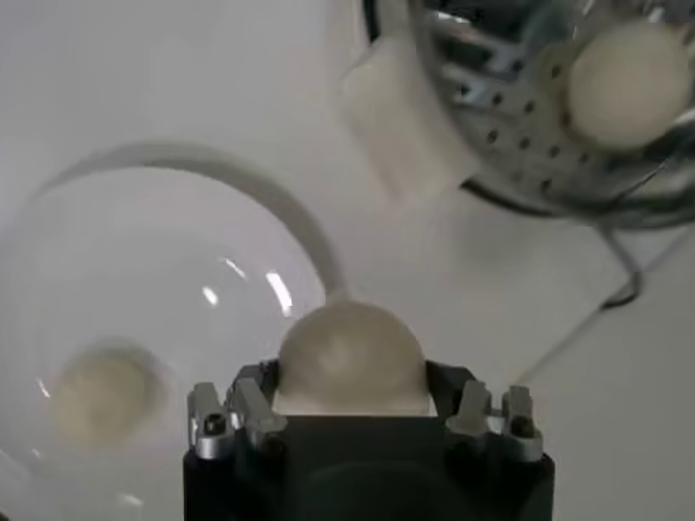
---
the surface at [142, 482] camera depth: 44.2cm
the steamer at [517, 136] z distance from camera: 31.8cm
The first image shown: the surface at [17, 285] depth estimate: 37.5cm
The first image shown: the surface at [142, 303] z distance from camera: 40.9cm
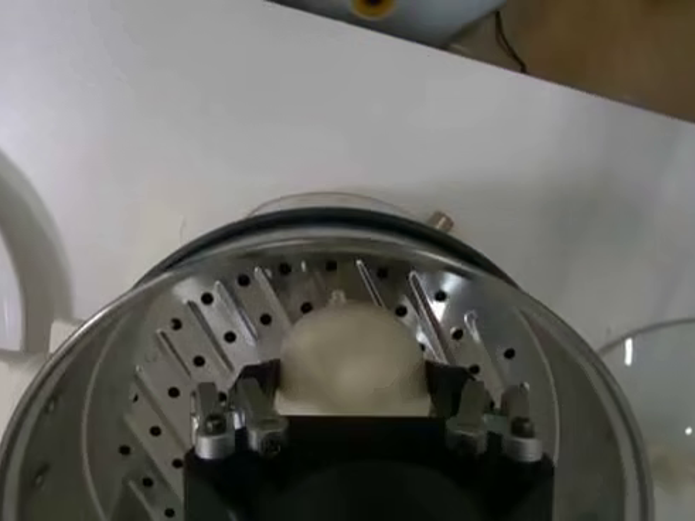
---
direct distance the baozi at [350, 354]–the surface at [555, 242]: 26.9cm
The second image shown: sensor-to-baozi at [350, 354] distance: 21.8cm
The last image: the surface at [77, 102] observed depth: 35.6cm
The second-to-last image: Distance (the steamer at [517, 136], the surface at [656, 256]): 33.8cm
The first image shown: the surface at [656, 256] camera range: 54.4cm
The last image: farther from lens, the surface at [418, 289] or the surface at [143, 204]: The surface at [143, 204]
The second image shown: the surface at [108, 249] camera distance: 38.3cm
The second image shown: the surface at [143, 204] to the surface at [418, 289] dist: 24.6cm
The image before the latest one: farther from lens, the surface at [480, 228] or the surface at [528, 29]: The surface at [480, 228]
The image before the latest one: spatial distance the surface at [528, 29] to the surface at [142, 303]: 36.7cm
